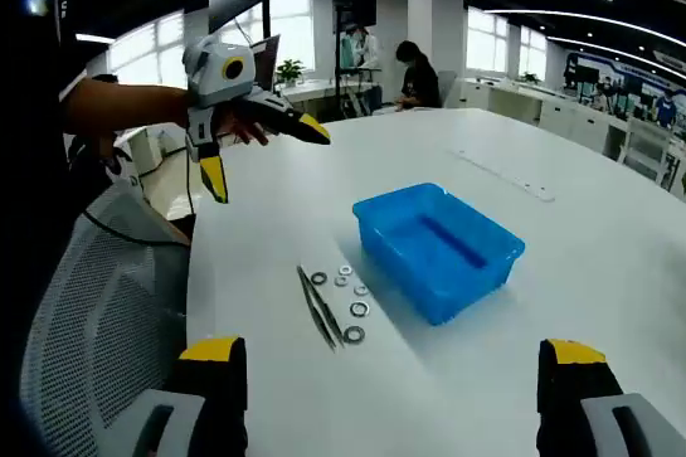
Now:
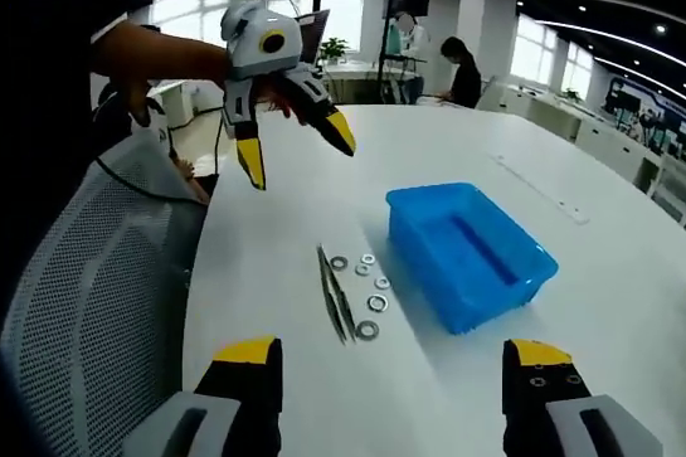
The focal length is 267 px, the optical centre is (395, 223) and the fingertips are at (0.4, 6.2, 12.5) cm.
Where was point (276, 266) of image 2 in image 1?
[260, 290]
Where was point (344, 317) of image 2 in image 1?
[331, 326]
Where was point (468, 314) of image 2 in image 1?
[444, 304]
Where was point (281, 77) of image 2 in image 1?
[242, 100]
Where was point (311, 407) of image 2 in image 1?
[312, 412]
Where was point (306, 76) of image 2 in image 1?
[266, 95]
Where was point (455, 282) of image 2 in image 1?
[427, 277]
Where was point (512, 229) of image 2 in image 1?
[477, 218]
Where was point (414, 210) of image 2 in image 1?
[381, 218]
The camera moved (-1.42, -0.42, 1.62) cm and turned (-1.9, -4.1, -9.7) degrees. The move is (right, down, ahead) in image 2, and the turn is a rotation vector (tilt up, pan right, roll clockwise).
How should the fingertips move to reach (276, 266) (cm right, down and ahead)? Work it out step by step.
Match in image 1: (260, 290)
Lens distortion: too large to triangulate
Estimated depth: about 25.7 cm
Right of the camera: about -12.5 cm
Down from the camera: about 4.5 cm
From the fingertips = (right, down, depth) - fingertips = (-12.5, 4.5, 25.7) - (0.4, 6.2, 12.5) = (-12.9, -1.7, 13.2) cm
Between the fingers? no
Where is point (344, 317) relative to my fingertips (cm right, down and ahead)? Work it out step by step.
Match in image 1: (331, 326)
Lens distortion: too large to triangulate
Estimated depth: about 22.2 cm
Right of the camera: about -4.5 cm
Down from the camera: about 8.3 cm
From the fingertips = (right, down, depth) - fingertips = (-4.5, 8.3, 22.2) - (0.4, 6.2, 12.5) = (-4.9, 2.1, 9.7) cm
Between the fingers? no
